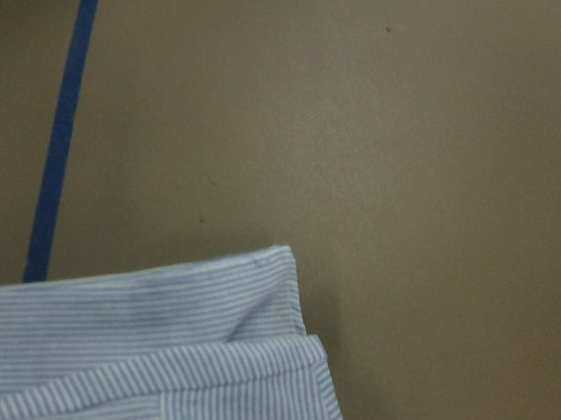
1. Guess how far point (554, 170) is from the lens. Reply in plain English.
Roughly 26.9 cm from the viewpoint.
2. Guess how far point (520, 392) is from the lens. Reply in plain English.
21.7 cm, roughly.
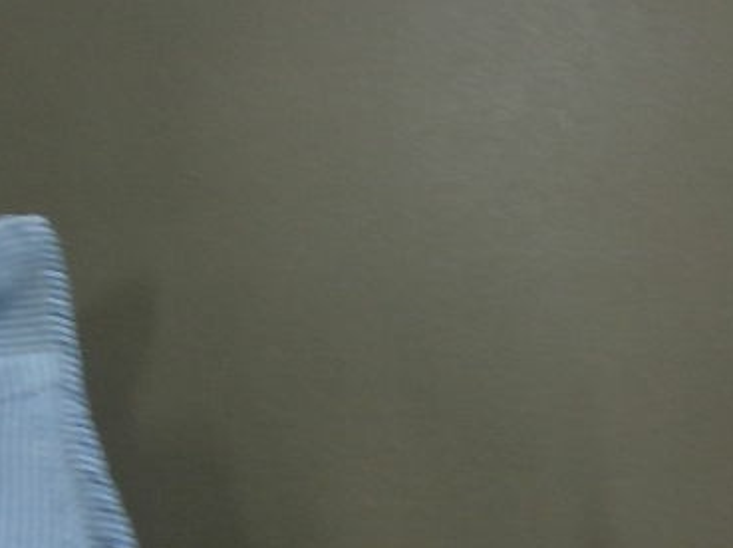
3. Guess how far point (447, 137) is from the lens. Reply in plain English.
Roughly 29.6 cm from the viewpoint.
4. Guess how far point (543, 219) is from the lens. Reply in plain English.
29.1 cm, roughly.
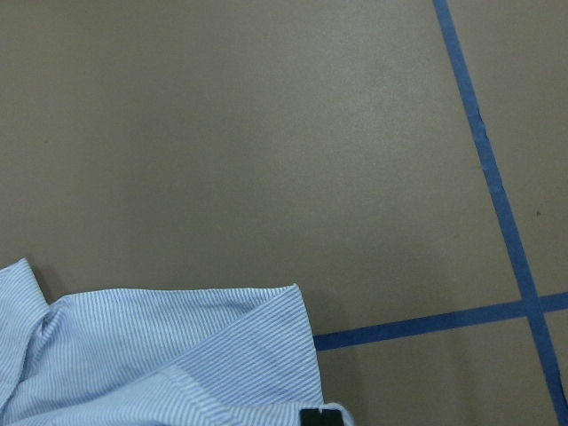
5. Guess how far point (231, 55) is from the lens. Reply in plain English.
Roughly 32.6 cm from the viewpoint.
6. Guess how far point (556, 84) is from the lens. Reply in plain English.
28.9 cm, roughly.
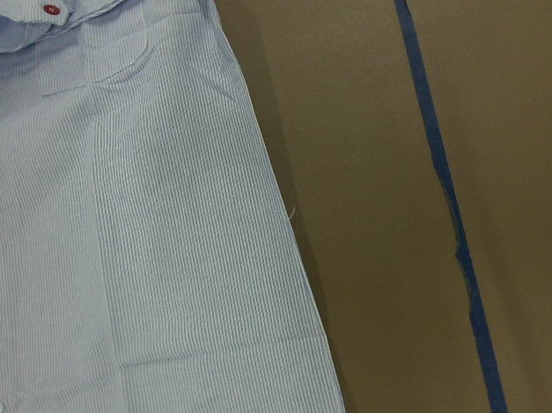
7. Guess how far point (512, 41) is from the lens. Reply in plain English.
Roughly 29.5 cm from the viewpoint.
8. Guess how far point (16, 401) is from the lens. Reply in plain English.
33.8 cm, roughly.
